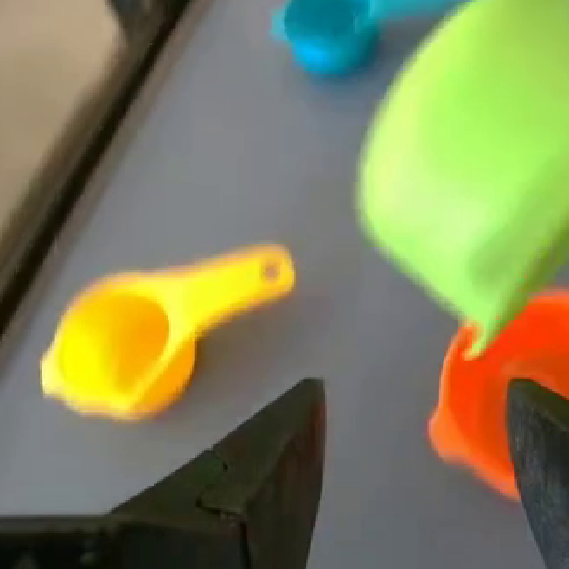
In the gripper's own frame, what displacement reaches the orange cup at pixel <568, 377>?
Right 3.2 inches, down 2.4 inches, forward 5.1 inches.
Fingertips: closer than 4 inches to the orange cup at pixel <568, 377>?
No.
